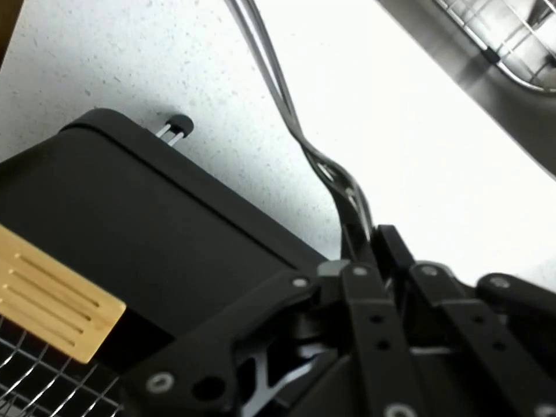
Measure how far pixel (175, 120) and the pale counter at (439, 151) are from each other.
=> ~21.5 cm
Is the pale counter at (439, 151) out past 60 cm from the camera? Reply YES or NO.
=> NO
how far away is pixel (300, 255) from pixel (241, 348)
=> ~22.6 cm
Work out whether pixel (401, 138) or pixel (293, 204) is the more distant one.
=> Pixel (293, 204)
